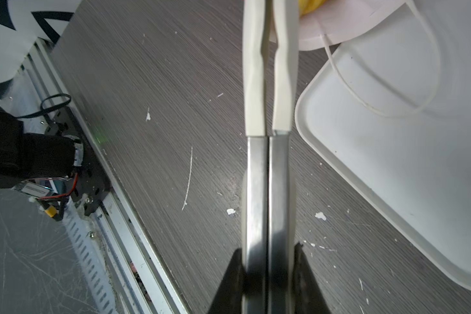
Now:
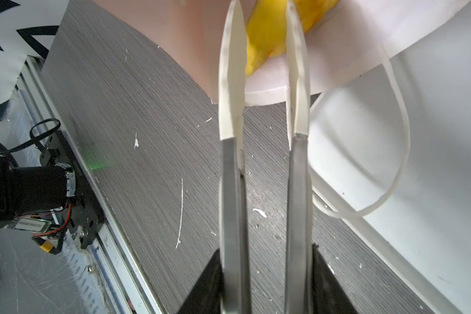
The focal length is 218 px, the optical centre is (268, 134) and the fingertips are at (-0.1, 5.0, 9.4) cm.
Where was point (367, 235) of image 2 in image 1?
[355, 182]
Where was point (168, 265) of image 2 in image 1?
[174, 226]
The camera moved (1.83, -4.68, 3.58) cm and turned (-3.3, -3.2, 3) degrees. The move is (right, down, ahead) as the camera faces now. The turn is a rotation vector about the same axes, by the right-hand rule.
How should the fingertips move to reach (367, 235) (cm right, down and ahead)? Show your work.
In image 1: (355, 182)
Lens distortion: small
With the camera's turn undone = (355, 182) rotated by (3.3, 3.2, -3) degrees = (371, 165)
Shift in y = 165 − 235 = -70 px
Pixels from centre = 165 − 134 = 31 px
Depth = (focal length × move down − pixels from centre × move ahead) / shift = (218 × (-4.68) − 31 × 3.58) / (-70) = (-1020.24 − 110.98) / (-70) = -1131.22 / (-70) = 16.2 cm
Right of the camera ≈ 7.4 cm
Down from the camera ≈ 7.0 cm
Offset = (right, down, depth) − fingertips = (7.4, 7.0, 16.2) − (-0.1, 5.0, 9.4) = (7.5, 2.0, 6.8) cm
Between the fingers? no
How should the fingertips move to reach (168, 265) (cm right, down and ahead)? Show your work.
In image 1: (174, 226)
Lens distortion: small
With the camera's turn undone = (174, 226) rotated by (3.3, 3.2, -3) degrees = (194, 214)
Shift in y = 214 − 265 = -51 px
Pixels from centre = 214 − 134 = 80 px
Depth = (focal length × move down − pixels from centre × move ahead) / shift = (218 × (-4.68) − 80 × 3.58) / (-51) = (-1020.24 − 286.4) / (-51) = -1306.64 / (-51) = 25.6 cm
Right of the camera ≈ -11.7 cm
Down from the camera ≈ 14.3 cm
Offset = (right, down, depth) − fingertips = (-11.7, 14.3, 25.6) − (-0.1, 5.0, 9.4) = (-11.6, 9.3, 16.2) cm
Between the fingers? no
